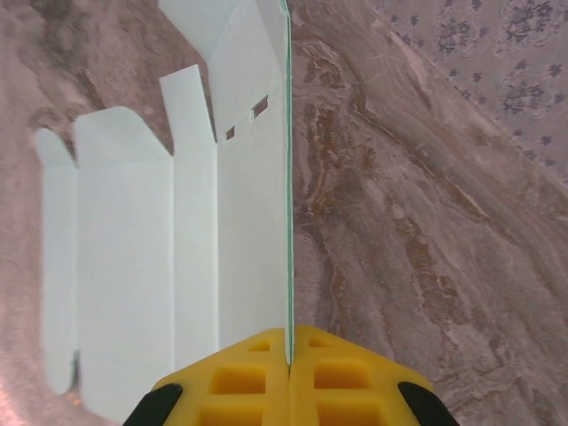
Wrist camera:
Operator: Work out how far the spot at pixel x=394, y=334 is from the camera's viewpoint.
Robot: Approx. 32.8 centimeters.
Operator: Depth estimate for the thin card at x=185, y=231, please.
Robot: Approx. 20.9 centimeters.
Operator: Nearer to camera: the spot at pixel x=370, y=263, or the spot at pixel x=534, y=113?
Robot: The spot at pixel x=370, y=263.
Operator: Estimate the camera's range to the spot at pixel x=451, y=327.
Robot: Approx. 33.9 centimeters.
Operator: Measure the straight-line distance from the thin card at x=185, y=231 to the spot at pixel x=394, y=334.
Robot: Approx. 22.8 centimeters.
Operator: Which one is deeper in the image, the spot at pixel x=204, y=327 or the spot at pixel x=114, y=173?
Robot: The spot at pixel x=114, y=173.
